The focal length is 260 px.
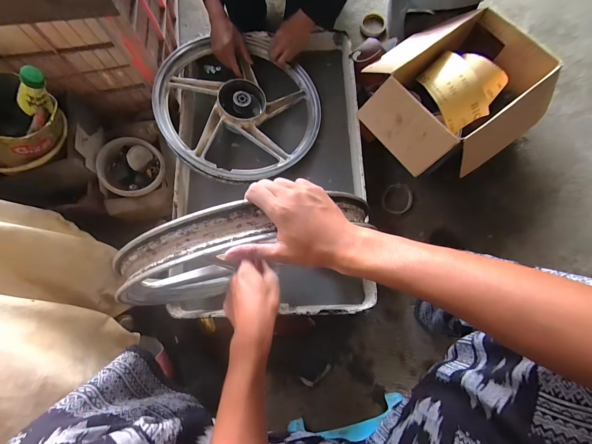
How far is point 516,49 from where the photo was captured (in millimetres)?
671

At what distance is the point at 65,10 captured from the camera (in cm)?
50.6

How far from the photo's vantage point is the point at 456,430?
0.316 m

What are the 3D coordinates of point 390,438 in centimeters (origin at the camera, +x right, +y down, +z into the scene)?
(14.5, 33.2, 40.5)

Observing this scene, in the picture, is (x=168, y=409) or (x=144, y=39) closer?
(x=168, y=409)

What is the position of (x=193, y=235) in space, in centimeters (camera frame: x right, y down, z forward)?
(-12.0, 1.6, 30.9)

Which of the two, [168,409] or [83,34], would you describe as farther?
[83,34]

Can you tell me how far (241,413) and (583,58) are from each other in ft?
4.424

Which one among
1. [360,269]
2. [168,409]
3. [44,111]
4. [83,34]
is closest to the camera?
[360,269]

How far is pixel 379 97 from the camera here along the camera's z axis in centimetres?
65.5

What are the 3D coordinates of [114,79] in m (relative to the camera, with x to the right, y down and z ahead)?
(-0.476, -0.373, 0.693)

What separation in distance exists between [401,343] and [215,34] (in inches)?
37.71

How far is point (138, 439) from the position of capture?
0.900ft

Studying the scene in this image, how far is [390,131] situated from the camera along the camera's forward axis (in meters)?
0.651

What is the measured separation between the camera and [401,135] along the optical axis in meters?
0.638

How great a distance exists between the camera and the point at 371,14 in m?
0.900

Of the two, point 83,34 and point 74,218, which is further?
point 74,218

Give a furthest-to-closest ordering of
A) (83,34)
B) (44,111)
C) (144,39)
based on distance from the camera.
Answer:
(144,39) → (83,34) → (44,111)

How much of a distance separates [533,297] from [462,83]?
0.619 m

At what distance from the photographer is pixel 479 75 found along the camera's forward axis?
613 mm

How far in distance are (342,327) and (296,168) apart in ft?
1.454

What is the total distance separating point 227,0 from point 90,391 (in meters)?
0.961

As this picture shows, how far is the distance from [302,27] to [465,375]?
0.822 m
